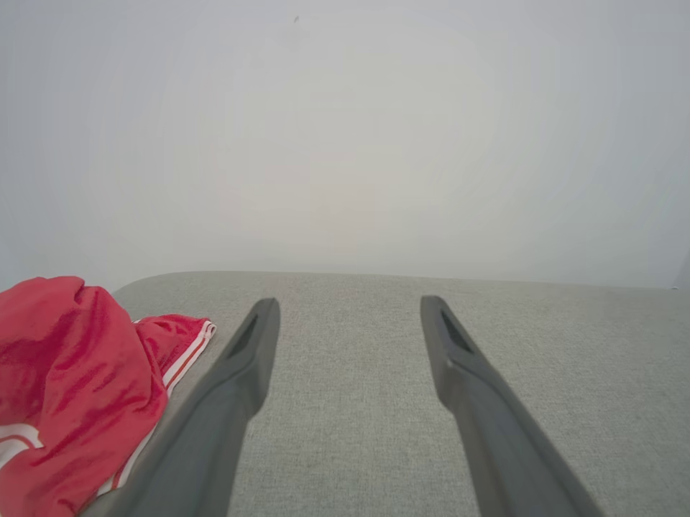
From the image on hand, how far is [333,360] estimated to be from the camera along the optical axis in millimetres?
314

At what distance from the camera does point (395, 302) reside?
392 mm

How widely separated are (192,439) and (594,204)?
0.749 meters

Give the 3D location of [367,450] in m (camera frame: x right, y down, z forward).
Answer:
(0.015, 0.132, 0.243)

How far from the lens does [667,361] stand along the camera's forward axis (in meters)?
0.290

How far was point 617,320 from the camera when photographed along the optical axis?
342 mm

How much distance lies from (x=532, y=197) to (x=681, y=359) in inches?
14.94

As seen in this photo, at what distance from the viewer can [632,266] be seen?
2.228 feet

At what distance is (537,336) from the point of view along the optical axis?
32.7 centimetres

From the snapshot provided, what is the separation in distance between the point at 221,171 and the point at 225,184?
0.068 feet

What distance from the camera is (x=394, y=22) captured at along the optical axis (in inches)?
19.04

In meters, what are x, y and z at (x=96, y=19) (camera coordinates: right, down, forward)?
(-0.348, -0.336, 0.475)

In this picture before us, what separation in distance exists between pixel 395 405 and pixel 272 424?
0.306 feet

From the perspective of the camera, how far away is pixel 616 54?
0.509 m

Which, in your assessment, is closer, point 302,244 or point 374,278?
point 374,278

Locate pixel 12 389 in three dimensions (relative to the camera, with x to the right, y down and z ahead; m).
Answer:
(-0.214, 0.085, 0.225)

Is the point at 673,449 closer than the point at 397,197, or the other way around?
the point at 673,449

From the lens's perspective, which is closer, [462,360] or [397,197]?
[462,360]

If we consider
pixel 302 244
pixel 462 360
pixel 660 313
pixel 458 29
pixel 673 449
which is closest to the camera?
pixel 462 360

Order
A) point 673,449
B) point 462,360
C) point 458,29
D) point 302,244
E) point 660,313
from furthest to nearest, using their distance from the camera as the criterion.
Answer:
1. point 302,244
2. point 458,29
3. point 660,313
4. point 673,449
5. point 462,360

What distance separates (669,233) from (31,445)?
95.4 cm

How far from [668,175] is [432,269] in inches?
18.18

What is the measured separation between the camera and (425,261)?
66.5 cm
